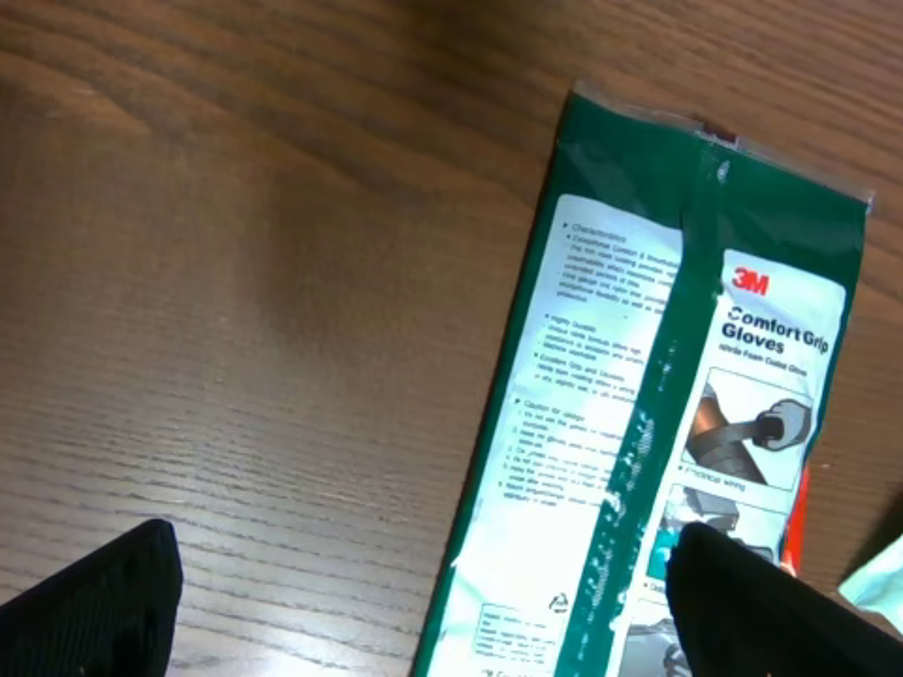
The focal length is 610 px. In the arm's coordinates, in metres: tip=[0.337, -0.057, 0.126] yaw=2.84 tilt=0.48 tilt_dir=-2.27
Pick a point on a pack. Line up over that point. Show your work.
Pack: pixel (651, 425)
Spot straight below the gripper: (347, 421)
Offset right in the image ≈ 0.116 m
Offset up in the image ≈ -0.002 m
Image right, in the arm's axes = (cos(yaw), sin(yaw)) = (cos(2.84), sin(2.84)) = (-0.955, 0.297)
Image up, in the arm's axes = (-sin(yaw), cos(yaw)) = (-0.297, -0.955)
Move = offset right × image right + offset up × image up = 0.116 × (-0.955, 0.297) + (-0.002) × (-0.297, -0.955) = (-0.110, 0.036) m
Goal = tip + move = (0.337, -0.057) + (-0.110, 0.036) = (0.227, -0.021) m
Length of the move = √((-0.110)² + 0.036²) = 0.116 m
Lined up already (within 0.02 m)? 0.116 ≥ 0.02, so no
